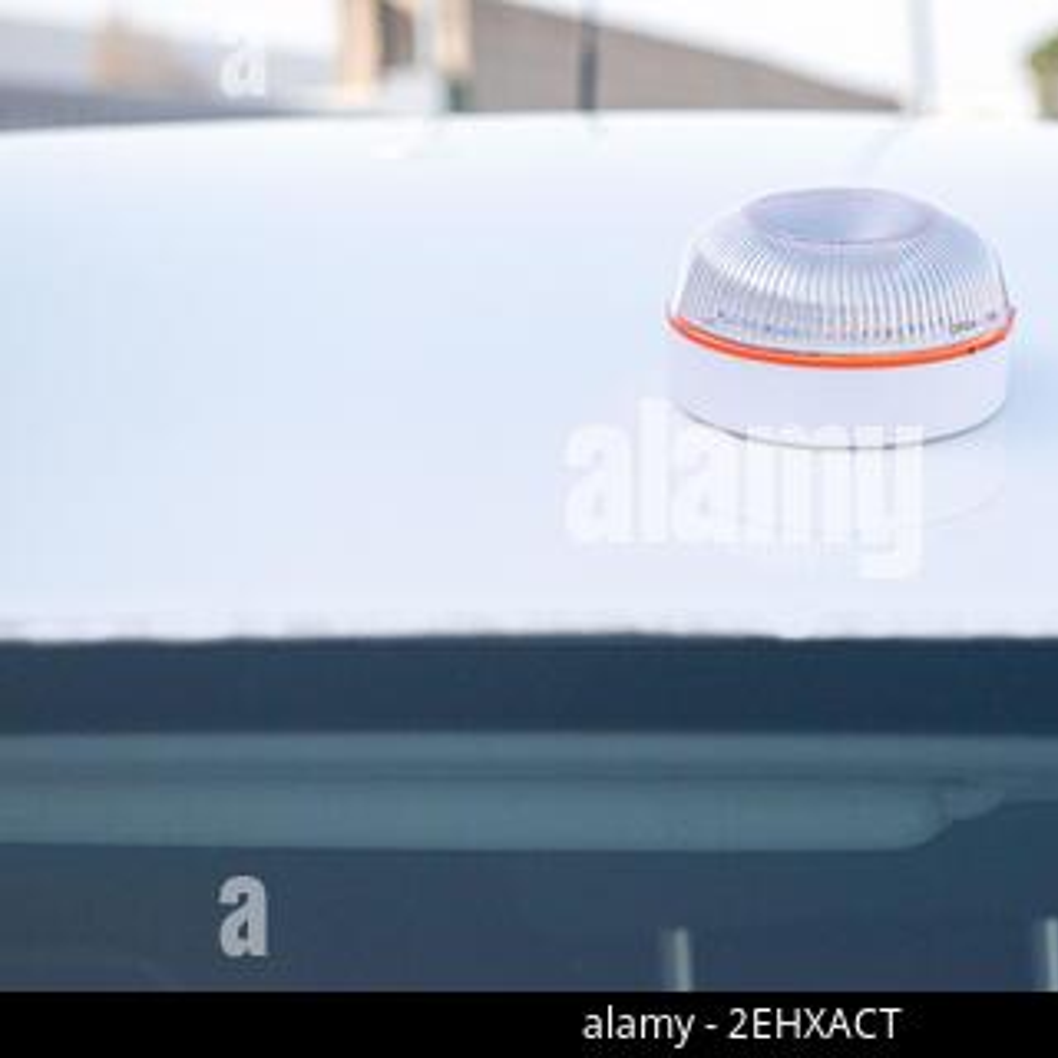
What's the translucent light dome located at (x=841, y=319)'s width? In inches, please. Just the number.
3.7

